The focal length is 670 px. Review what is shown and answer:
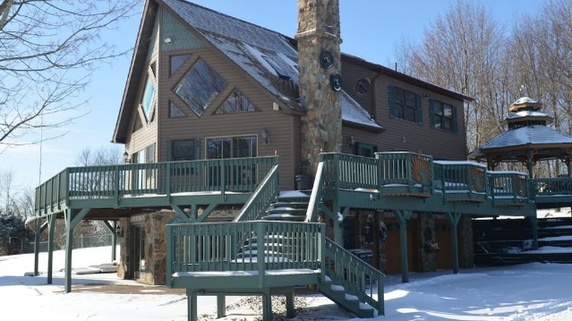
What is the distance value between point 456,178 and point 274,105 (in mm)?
6677

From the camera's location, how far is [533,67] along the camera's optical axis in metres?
46.5

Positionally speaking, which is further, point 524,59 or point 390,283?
point 524,59

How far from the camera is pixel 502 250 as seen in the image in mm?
28661

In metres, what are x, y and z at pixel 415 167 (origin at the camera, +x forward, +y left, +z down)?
(19.87, -3.83, 0.21)

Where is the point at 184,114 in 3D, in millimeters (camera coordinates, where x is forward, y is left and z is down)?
(22857, 3422, -1576)

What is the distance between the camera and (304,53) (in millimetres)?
21525

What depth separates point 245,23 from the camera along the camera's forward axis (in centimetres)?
2666

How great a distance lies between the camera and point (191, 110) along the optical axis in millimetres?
22773

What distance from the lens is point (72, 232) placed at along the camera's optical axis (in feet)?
71.1

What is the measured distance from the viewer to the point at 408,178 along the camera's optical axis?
19.5 metres

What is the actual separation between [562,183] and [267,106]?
1561 cm

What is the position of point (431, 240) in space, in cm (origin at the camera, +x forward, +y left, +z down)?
(2672, -575, 319)

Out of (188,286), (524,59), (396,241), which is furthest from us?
(524,59)

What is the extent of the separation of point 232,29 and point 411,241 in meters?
10.9

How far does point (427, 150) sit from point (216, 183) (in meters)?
11.6

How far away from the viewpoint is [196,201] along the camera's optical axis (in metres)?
20.1

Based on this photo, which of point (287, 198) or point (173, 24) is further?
point (173, 24)

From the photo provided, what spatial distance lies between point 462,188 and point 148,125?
1130 cm

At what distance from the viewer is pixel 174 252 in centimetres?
1331

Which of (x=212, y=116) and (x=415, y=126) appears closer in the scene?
(x=212, y=116)

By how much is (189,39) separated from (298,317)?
11.7 meters

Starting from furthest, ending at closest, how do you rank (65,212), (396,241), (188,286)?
(396,241) > (65,212) > (188,286)
